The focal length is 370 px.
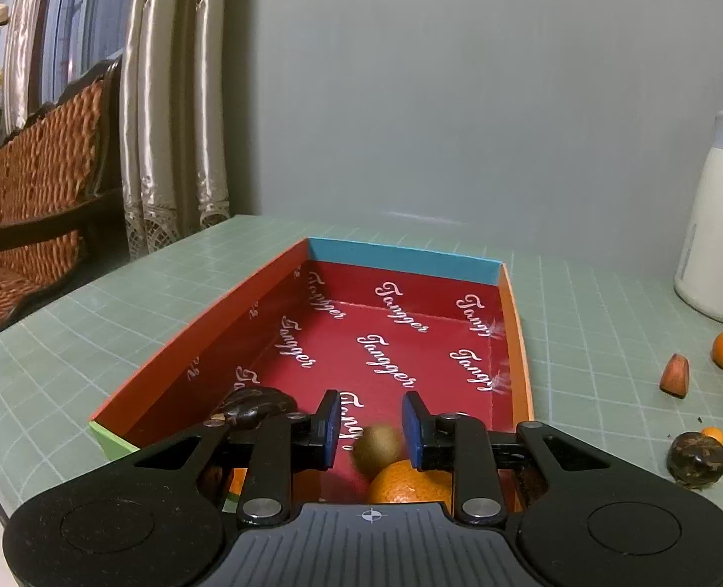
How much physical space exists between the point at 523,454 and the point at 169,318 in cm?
30.3

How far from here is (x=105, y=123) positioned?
1.957ft

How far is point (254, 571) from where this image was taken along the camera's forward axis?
0.139 feet

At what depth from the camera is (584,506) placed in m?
0.05

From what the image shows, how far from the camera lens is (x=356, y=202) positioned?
0.61 m

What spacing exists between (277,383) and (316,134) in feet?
1.60

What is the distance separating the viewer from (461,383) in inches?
9.16

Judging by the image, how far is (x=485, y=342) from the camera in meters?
0.28

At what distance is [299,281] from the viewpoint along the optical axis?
1.008 feet

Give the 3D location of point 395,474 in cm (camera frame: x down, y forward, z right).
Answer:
(6.7, 12.7, 1.2)

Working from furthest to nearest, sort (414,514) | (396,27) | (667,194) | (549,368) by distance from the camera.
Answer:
(396,27)
(667,194)
(549,368)
(414,514)

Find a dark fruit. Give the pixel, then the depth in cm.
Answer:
[255,405], 16.4 cm

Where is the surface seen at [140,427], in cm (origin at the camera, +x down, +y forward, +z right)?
(6.0, 14.1, -10.1)

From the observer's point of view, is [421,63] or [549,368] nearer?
[549,368]

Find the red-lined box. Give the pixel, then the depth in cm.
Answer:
[408, 260], 29.8 cm

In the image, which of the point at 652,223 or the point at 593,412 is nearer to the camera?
the point at 593,412

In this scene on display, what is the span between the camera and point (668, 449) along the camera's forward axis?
0.529 feet

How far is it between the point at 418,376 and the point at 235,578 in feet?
0.68

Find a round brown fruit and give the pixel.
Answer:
(378,447)

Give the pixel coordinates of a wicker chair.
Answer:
[37, 175]

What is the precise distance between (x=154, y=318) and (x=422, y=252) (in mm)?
239

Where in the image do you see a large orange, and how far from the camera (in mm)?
(408, 482), 121 mm
